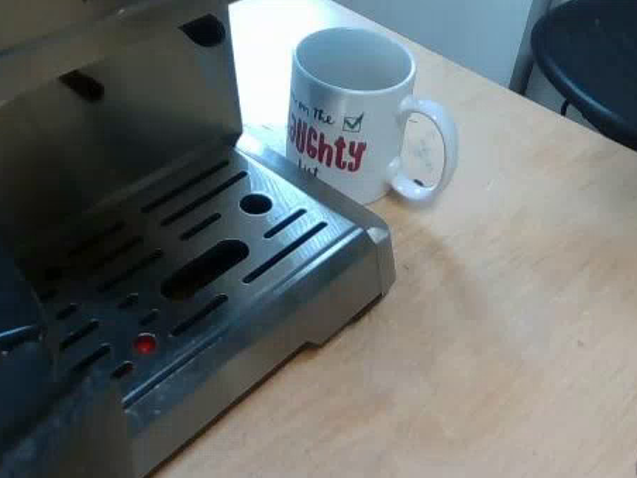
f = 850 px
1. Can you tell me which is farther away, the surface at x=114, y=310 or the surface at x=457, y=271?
surface at x=457, y=271
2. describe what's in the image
A metal coffee machine with a slotted drip tray sits on a light wood surface, with a white printed mug beside it.
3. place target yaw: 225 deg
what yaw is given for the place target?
The place target yaw is 225 deg.
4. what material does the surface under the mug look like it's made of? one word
Wood
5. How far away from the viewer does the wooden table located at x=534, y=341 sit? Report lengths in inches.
20.0
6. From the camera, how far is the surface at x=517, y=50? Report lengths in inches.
53.1
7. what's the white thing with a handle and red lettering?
a mug
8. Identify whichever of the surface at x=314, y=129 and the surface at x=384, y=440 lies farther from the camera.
surface at x=314, y=129
